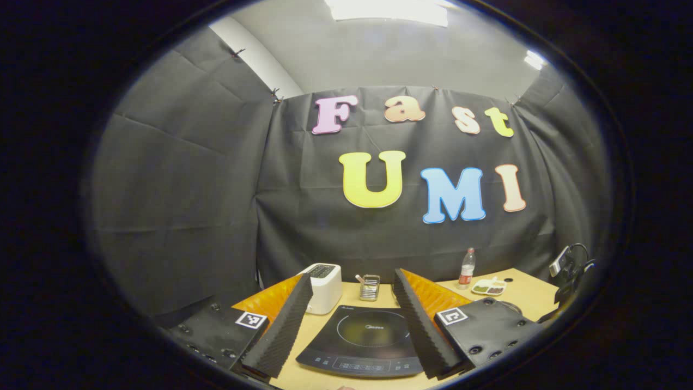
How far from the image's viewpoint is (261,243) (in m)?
0.918

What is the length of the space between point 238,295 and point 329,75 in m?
3.287

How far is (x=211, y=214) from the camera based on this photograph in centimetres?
62.7

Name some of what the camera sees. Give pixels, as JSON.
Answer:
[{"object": "cooktop", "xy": [362, 342]}]

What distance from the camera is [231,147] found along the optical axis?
76.9 centimetres

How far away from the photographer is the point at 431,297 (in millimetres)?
88

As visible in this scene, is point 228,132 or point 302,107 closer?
point 228,132

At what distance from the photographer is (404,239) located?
2.676 ft

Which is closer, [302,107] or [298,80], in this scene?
[302,107]

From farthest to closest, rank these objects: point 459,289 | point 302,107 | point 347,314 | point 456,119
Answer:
point 302,107 → point 456,119 → point 459,289 → point 347,314

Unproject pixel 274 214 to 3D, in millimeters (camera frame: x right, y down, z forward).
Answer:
(-416, 126, 945)

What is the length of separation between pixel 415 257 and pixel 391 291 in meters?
0.234

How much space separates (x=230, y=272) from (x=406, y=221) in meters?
0.946

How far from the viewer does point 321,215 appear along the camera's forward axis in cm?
91.3

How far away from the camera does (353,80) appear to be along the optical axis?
232.3cm

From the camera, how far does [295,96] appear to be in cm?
113.1

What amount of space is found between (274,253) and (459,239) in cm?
103.0

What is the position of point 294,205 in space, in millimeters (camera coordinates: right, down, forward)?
(-292, 67, 945)
